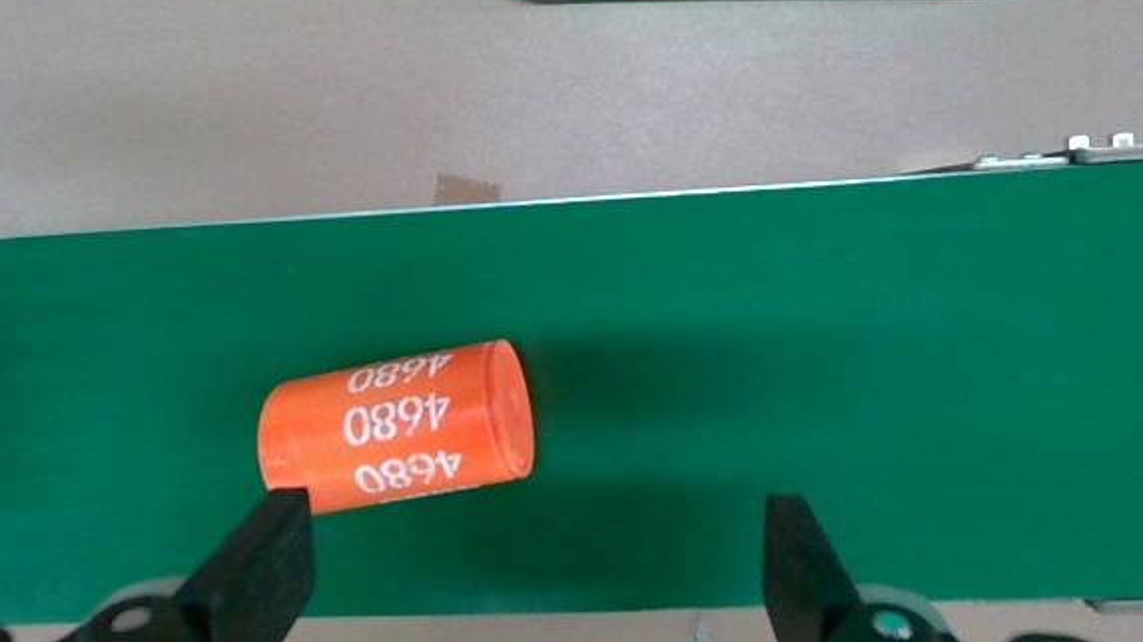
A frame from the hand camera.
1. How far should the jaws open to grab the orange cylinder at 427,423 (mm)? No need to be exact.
41
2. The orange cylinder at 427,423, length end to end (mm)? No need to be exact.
83
